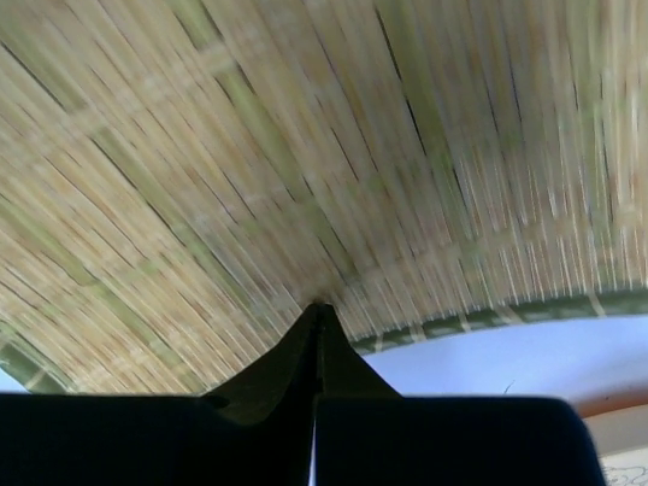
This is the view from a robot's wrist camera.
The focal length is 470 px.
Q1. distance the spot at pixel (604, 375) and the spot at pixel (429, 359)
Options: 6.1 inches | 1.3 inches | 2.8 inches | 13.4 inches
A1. 2.8 inches

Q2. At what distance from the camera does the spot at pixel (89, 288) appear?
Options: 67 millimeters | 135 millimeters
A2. 135 millimeters

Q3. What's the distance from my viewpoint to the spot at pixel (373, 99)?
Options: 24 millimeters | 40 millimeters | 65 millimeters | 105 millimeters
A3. 105 millimeters

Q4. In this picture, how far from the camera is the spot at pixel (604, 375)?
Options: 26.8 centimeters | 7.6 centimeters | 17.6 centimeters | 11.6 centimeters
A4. 17.6 centimeters

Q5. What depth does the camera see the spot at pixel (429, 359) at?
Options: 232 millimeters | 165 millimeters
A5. 165 millimeters

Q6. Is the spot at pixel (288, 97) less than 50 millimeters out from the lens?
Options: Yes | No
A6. No

